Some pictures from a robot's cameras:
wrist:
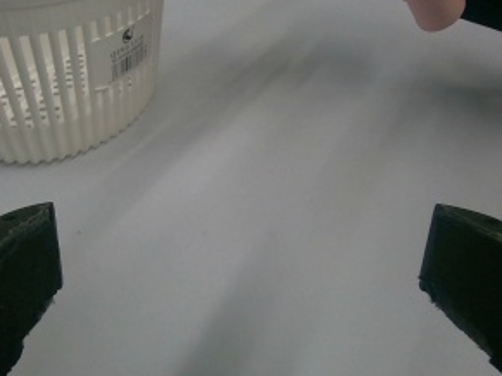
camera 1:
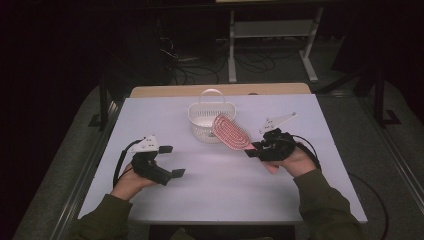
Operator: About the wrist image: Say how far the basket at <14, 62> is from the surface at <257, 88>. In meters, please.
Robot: around 0.189 meters
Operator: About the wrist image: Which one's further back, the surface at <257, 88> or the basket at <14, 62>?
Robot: the surface at <257, 88>
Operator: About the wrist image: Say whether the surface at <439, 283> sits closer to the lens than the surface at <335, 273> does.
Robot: yes
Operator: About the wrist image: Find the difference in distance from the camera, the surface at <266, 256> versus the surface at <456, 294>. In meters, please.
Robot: around 0.124 meters
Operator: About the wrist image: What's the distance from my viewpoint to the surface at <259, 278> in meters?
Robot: around 0.197 meters
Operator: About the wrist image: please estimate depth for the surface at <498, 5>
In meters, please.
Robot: around 0.498 meters
